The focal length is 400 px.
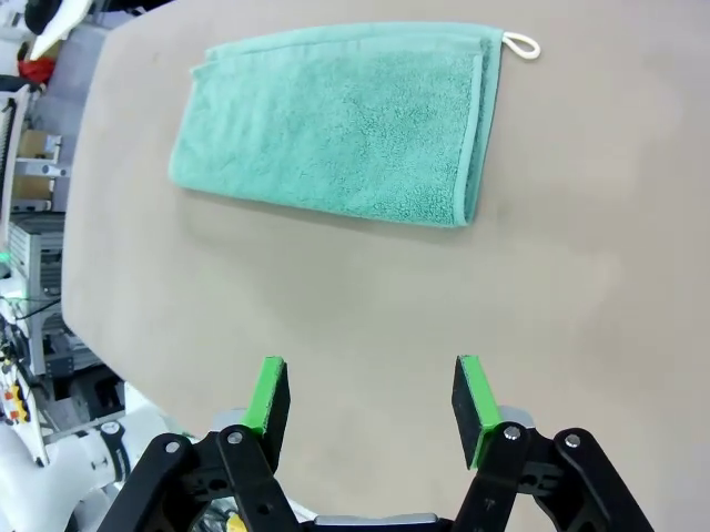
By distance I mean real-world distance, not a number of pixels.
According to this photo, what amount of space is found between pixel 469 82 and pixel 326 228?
0.174m

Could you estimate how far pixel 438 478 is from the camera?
31.4 cm

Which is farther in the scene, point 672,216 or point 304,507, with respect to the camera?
point 304,507

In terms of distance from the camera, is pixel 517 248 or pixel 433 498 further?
pixel 433 498

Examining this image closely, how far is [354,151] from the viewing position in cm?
33.4

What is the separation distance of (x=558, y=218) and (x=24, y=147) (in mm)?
3757

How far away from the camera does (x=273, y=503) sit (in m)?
0.080

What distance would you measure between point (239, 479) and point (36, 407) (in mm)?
1824

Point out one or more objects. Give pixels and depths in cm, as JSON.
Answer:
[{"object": "towel", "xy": [344, 121], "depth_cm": 33.7}]

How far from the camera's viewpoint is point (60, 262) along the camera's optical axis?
1335mm

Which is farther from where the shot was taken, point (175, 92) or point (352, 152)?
point (175, 92)

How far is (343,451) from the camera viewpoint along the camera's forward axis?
0.358 metres

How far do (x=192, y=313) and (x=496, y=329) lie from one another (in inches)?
13.45

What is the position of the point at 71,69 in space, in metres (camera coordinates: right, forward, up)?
(-2.629, 2.668, 1.900)

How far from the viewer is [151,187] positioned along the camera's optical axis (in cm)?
48.5

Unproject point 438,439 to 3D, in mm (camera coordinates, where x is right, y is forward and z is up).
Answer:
(68, 312, -137)

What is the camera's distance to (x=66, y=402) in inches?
67.70

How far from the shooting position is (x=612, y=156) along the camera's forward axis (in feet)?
0.779
